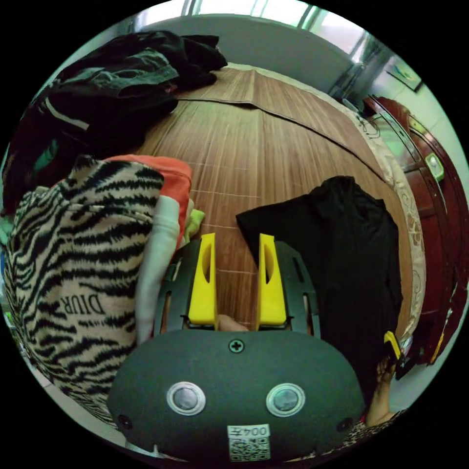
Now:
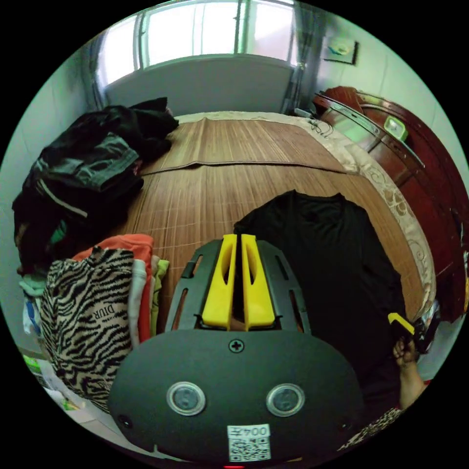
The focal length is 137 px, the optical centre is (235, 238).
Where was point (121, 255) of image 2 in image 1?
[138, 177]
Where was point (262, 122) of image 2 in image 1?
[314, 97]
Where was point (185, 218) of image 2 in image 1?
[235, 160]
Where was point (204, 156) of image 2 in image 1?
[259, 101]
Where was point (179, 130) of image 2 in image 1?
[222, 72]
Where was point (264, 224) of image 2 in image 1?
[328, 201]
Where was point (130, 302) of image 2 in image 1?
[141, 292]
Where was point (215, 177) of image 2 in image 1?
[274, 126]
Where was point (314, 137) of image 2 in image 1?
[361, 133]
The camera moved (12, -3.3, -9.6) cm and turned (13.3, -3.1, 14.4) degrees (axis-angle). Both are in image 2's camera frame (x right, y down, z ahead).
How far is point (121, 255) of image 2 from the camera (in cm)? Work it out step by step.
In image 1: (138, 177)
Lens distortion: too large to triangulate
Estimated depth ≈ 17.8 cm
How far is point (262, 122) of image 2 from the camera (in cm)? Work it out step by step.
In image 1: (314, 97)
Lens distortion: too large to triangulate
Estimated depth ≈ 77.0 cm
